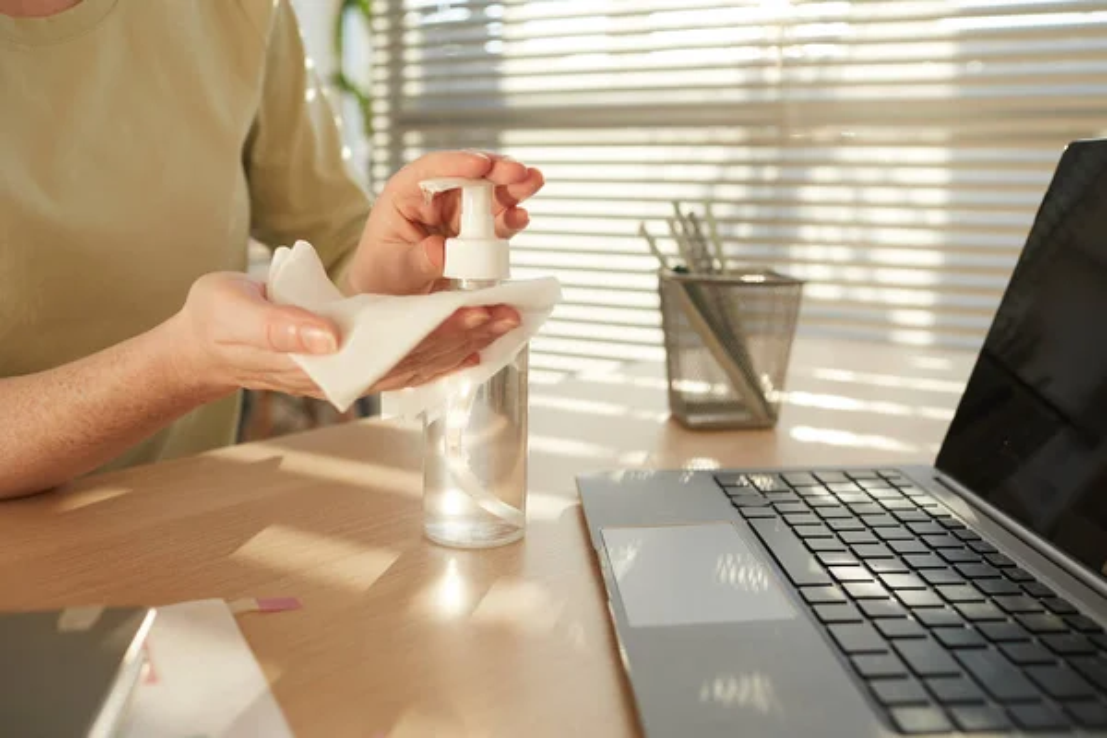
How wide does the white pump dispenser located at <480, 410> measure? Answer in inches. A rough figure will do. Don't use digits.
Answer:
Two inches.
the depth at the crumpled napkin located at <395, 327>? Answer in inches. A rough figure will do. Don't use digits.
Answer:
Twenty-seven inches.
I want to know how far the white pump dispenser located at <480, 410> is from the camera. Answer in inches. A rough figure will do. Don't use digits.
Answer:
Thirty-two inches.
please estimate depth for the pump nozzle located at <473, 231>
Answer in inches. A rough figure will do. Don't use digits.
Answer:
Thirty inches.
